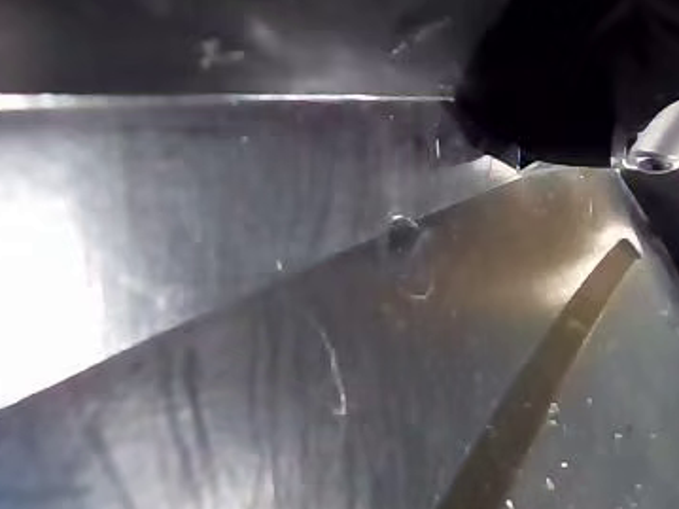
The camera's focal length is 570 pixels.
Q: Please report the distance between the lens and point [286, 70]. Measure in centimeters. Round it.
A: 13
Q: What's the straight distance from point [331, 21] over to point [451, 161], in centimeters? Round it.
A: 6
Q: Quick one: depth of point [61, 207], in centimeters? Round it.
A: 10
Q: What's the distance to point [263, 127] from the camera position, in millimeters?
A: 126
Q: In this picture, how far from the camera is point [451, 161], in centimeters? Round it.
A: 16
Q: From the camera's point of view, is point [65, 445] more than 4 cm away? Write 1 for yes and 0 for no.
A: 1
